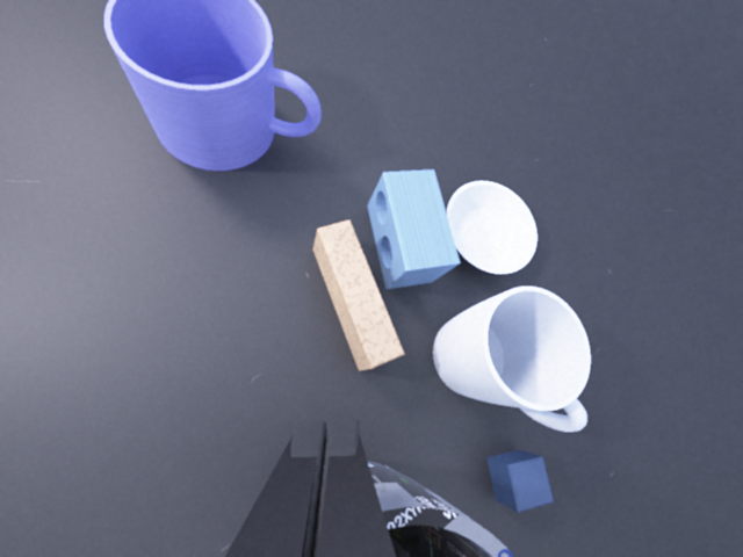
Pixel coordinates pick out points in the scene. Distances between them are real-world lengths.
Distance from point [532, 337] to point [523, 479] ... 3.7 inches
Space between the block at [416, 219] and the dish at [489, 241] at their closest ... 0.6 inches
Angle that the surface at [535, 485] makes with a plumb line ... 90 degrees
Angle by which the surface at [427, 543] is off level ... 84 degrees
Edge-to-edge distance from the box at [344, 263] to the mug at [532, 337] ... 1.3 inches
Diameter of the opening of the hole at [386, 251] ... 1.0 inches
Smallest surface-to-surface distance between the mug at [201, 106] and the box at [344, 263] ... 3.1 inches
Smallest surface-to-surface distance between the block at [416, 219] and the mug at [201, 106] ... 2.4 inches
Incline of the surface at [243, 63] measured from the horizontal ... 90 degrees
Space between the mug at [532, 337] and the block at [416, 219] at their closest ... 1.2 inches
